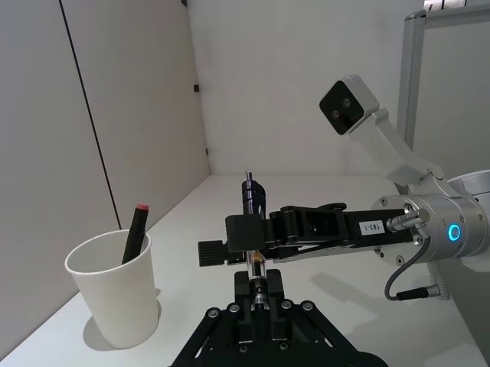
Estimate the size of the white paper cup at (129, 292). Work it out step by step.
Actual size: about 12.8 cm
Edge pixels: (98, 235), (151, 333)
Size in pixels = sqrt((151 - 98)^2 + (333 - 235)^2) = 111 px
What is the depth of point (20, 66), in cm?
35.1
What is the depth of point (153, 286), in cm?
34.1
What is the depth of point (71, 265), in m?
0.30
